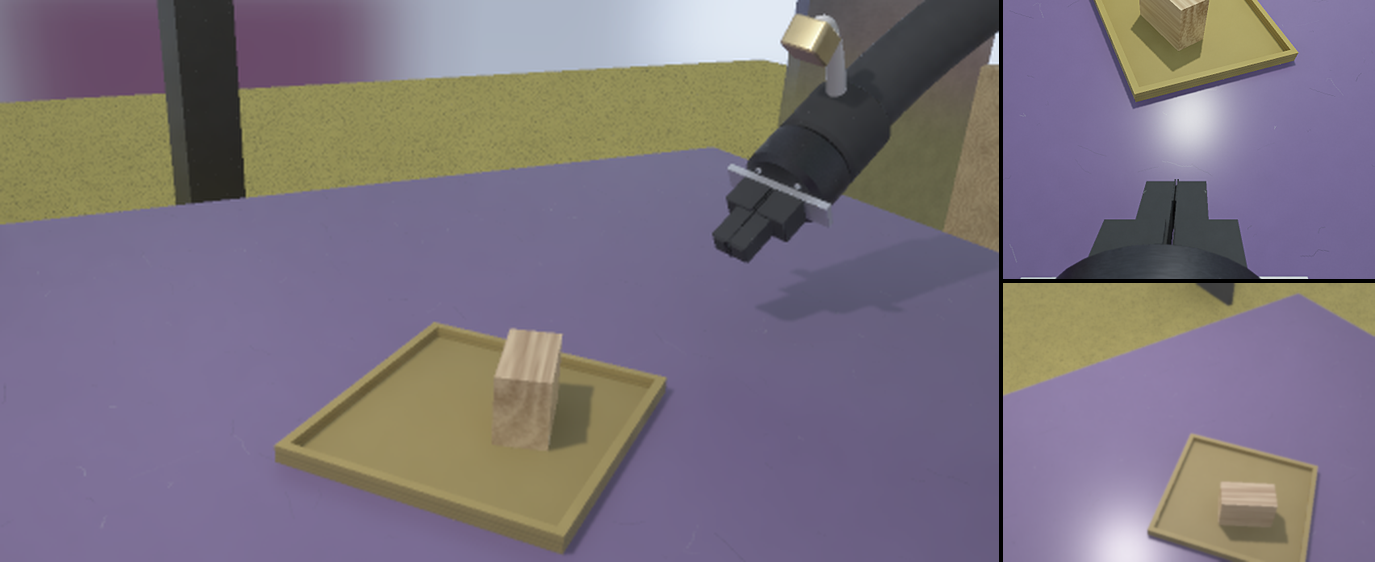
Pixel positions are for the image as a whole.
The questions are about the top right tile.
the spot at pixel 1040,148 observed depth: 22 cm.
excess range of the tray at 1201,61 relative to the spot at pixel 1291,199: 6 cm.
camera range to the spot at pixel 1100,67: 26 cm.
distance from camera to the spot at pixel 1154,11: 28 cm.
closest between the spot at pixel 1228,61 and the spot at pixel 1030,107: The spot at pixel 1030,107.
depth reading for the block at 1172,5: 25 cm.
